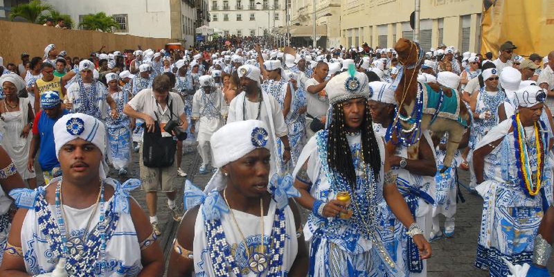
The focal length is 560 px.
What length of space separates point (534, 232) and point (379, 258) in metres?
2.22

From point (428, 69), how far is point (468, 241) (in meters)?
5.02

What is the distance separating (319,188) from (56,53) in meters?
13.5

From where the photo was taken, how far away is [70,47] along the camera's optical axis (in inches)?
1057

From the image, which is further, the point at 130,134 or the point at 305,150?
the point at 130,134

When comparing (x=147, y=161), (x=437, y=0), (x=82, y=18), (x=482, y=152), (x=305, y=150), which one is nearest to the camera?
(x=305, y=150)

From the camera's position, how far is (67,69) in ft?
53.8

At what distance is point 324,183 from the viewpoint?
3680 mm

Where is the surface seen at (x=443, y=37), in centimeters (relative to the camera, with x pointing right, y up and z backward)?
(855, 519, -2870)

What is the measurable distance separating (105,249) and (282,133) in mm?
4567

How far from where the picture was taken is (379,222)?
152 inches

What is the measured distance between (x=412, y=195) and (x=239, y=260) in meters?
2.23

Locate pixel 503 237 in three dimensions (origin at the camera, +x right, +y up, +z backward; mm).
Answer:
(2115, -926, -5211)

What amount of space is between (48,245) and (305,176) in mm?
1687

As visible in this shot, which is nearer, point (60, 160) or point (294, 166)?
point (60, 160)

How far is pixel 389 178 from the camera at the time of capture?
381 cm

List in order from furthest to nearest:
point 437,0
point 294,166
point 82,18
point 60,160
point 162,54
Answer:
point 82,18
point 437,0
point 162,54
point 294,166
point 60,160

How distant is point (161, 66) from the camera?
68.9ft

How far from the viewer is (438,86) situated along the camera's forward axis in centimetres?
499

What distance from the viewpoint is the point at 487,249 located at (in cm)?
540

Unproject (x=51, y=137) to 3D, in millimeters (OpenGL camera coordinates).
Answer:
(-2579, 14, -6371)

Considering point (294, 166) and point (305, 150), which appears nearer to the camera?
point (305, 150)

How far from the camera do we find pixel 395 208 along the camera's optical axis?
3.78m
